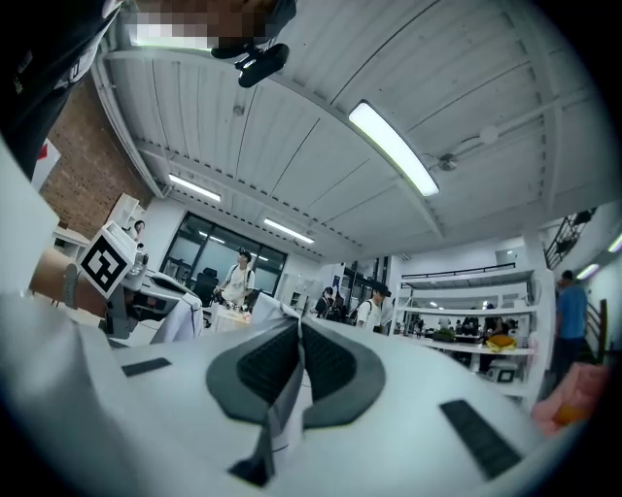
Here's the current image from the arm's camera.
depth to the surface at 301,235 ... 311.1 centimeters
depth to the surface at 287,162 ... 183.6 centimeters
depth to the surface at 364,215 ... 241.6 centimeters
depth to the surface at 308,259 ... 500.7 centimeters
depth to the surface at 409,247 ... 251.5 centimeters
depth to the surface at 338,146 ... 141.9 centimeters
